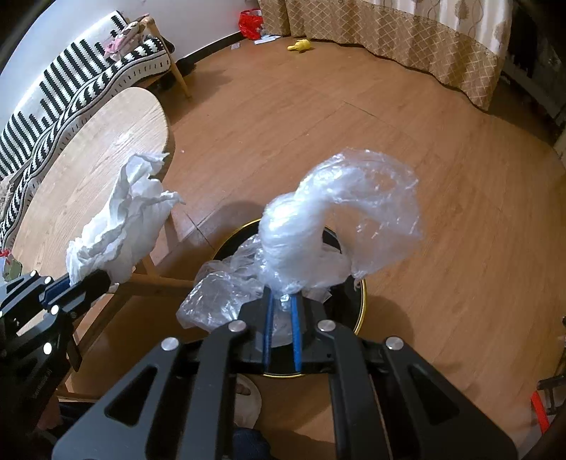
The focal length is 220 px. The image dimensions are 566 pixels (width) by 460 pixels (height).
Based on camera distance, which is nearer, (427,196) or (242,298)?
(242,298)

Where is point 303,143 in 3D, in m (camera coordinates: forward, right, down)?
(0.734, 0.070, -0.319)

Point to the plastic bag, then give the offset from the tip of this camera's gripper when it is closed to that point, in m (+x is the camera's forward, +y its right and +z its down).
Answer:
(318, 241), offset (-0.038, 0.014, -0.033)

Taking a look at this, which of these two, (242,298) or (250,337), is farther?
(242,298)

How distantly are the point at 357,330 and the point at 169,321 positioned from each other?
55.8 cm

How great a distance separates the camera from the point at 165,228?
69.1cm

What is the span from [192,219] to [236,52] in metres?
1.61

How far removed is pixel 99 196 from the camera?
0.578ft

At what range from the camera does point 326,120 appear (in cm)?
77.0

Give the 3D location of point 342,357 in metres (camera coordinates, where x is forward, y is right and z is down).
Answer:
(0.058, 0.018, 0.040)

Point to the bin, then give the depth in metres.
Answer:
[359, 311], 0.266 metres

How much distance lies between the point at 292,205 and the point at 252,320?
0.162 ft

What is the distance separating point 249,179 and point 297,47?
3.947 feet

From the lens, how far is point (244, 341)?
0.232ft

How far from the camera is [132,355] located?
0.52 m

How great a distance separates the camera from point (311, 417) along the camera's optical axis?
395mm

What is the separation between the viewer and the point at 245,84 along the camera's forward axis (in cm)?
100.7

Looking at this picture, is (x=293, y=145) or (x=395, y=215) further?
(x=293, y=145)

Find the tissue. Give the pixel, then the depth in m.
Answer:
(124, 219), 0.104 m

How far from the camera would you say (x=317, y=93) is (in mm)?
862
